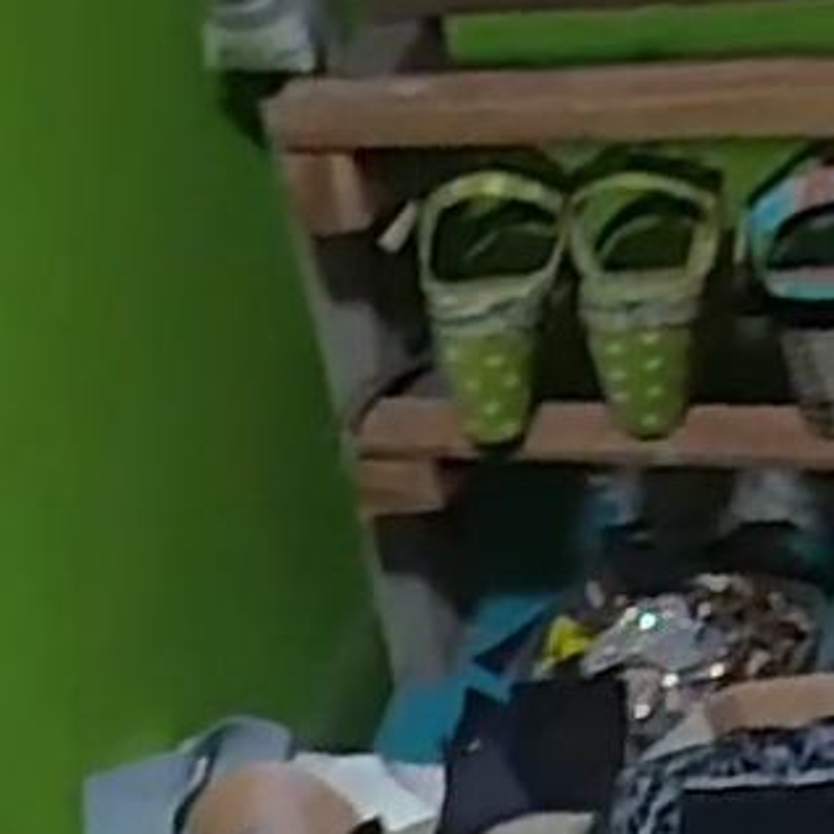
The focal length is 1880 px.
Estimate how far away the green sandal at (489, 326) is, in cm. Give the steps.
Endpoints: (489, 167), (489, 450)
Physical size ≈ 15.0 cm
Apparent size = 450 - 167 = 283 px
Depth = focal length · physical size / apparent size = 1880 · 15.0 / 283 = 99.6 cm
